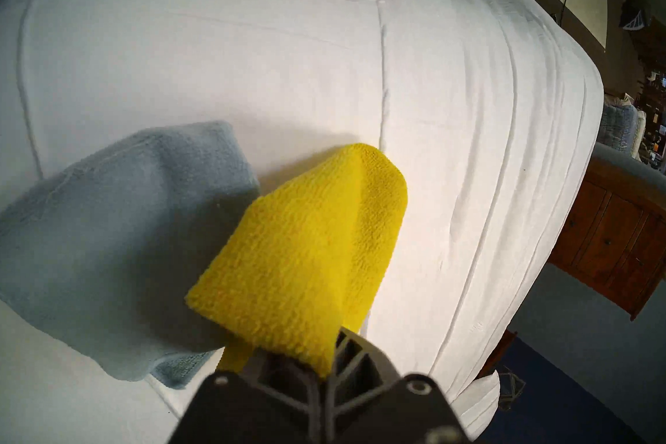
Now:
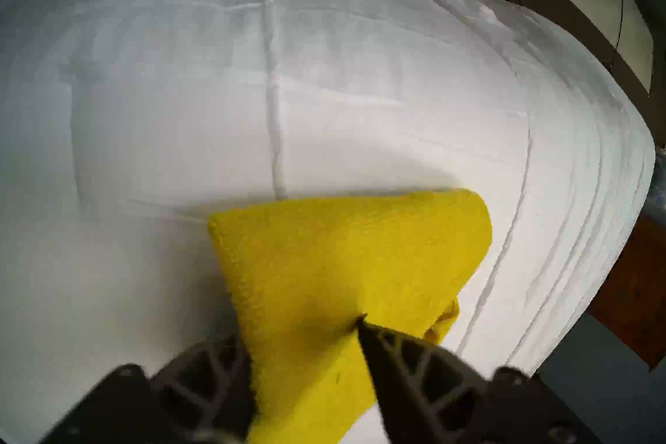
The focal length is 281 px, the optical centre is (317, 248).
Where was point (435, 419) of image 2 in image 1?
on the gripper
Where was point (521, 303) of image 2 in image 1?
[445, 239]
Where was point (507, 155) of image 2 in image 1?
[345, 37]
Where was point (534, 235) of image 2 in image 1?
[428, 148]
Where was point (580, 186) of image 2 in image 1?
[488, 94]
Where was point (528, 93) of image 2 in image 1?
out of view
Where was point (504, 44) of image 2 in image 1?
out of view
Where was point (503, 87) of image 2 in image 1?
out of view
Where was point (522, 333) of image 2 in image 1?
[462, 277]
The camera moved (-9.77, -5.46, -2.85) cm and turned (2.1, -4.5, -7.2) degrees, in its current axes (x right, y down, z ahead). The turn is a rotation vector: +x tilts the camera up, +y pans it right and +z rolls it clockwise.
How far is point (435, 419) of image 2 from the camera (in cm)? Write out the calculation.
In image 1: it moves with the camera, so can't triangulate
Depth ≈ 6.2 cm
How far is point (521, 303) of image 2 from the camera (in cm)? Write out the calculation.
In image 1: (445, 239)
Lens distortion: too large to triangulate
Depth ≈ 36.5 cm
